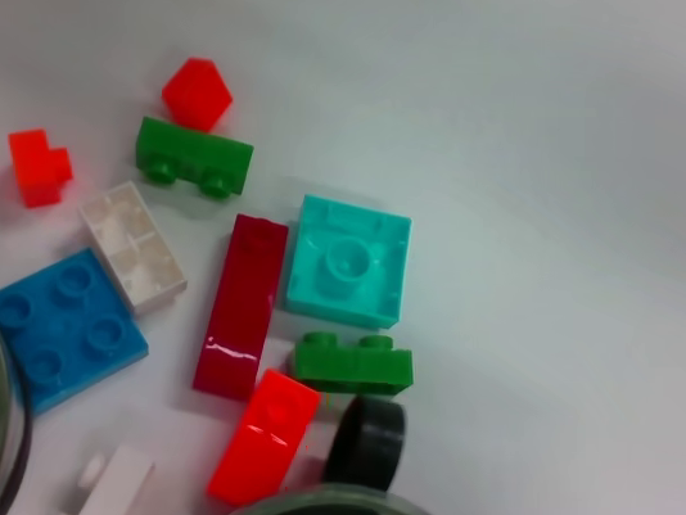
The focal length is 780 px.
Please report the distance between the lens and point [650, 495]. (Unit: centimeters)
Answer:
Maybe 22.5 centimeters.
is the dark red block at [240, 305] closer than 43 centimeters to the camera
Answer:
Yes
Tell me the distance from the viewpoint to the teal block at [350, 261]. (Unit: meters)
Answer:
Somewhere near 0.219 meters.
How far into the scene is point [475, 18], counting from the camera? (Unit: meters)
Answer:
It's about 0.271 meters away.
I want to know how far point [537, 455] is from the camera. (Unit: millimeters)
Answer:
That's 222 millimeters.
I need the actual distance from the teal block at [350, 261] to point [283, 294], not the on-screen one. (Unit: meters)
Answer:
That's roughly 0.021 meters.
